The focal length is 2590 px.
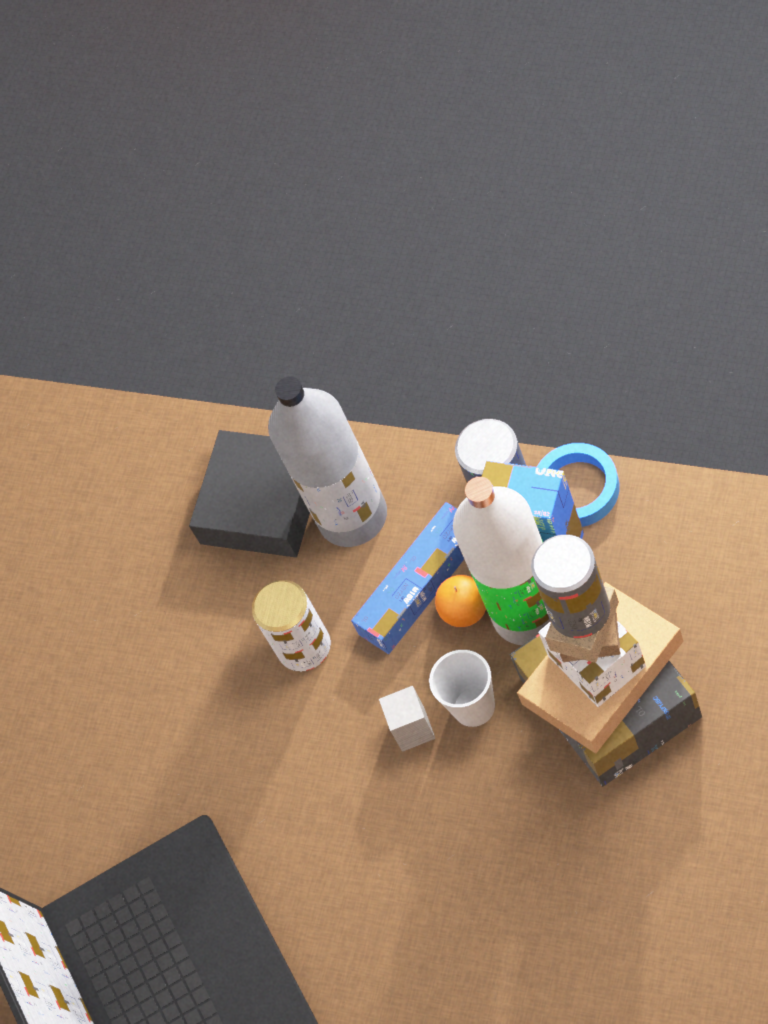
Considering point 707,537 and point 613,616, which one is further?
point 707,537

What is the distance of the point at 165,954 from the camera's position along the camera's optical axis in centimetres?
293.3

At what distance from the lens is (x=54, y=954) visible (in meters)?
2.933

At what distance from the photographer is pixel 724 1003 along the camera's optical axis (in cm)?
277.9

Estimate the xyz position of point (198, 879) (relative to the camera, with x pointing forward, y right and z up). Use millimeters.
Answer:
(2968, -213, -421)

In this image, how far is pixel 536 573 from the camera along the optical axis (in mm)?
2663

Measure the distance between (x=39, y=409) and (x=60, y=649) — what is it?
0.348 metres

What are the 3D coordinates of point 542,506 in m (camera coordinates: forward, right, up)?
(2.926, 0.179, 0.006)

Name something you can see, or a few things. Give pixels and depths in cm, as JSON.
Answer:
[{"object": "can", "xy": [571, 586], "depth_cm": 264.8}]

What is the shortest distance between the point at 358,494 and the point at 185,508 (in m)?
0.273

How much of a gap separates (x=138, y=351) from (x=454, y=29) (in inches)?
32.11

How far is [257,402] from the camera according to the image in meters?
4.330

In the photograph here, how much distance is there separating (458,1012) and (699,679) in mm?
468

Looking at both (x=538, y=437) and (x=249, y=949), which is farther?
(x=538, y=437)

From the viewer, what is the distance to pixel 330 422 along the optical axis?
293.1cm

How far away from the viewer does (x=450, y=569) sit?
3.078 metres

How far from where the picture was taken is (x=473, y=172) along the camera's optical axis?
14.596 ft

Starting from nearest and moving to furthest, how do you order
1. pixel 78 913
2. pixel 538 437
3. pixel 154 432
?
pixel 78 913
pixel 154 432
pixel 538 437
